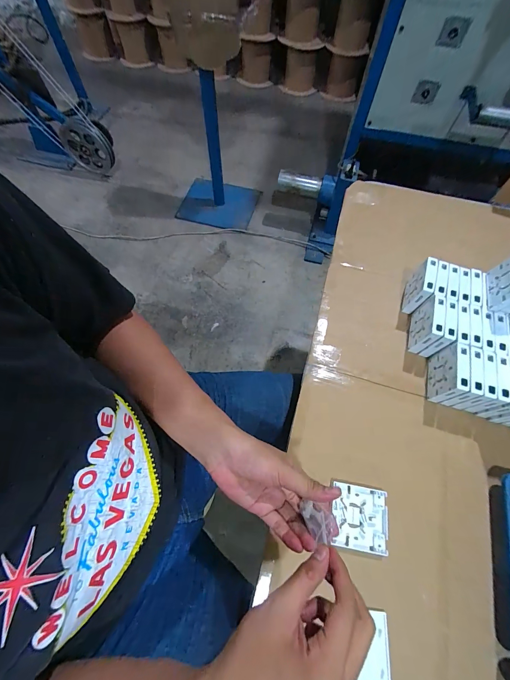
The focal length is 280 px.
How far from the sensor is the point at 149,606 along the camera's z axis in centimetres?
35.5

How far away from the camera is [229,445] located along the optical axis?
31.6cm

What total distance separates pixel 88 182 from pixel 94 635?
84.69 inches

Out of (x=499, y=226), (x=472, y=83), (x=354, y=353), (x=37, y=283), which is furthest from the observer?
(x=472, y=83)

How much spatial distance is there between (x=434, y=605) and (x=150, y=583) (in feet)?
1.32

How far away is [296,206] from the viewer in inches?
66.78

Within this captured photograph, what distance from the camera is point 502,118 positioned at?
3.579ft

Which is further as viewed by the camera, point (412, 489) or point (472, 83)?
point (472, 83)

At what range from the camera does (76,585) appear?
254mm

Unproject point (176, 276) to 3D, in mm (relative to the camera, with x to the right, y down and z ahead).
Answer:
(-420, -339, 1517)

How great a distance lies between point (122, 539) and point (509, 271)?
2.333ft

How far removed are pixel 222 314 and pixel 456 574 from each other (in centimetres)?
121.4

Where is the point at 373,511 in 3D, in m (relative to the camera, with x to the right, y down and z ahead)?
(0.188, 0.271, 0.448)

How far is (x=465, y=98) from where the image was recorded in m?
1.29

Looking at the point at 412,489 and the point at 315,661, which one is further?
the point at 412,489

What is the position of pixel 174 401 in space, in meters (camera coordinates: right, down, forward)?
(-0.100, 0.076, 0.351)

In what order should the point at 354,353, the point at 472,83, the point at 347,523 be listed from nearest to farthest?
1. the point at 347,523
2. the point at 354,353
3. the point at 472,83

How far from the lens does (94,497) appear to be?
273 millimetres

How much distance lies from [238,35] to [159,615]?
1.69 metres

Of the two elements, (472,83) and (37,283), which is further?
(472,83)

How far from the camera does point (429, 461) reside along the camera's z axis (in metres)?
0.49

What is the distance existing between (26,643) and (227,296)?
4.443 feet

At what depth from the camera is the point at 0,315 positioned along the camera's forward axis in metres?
0.20
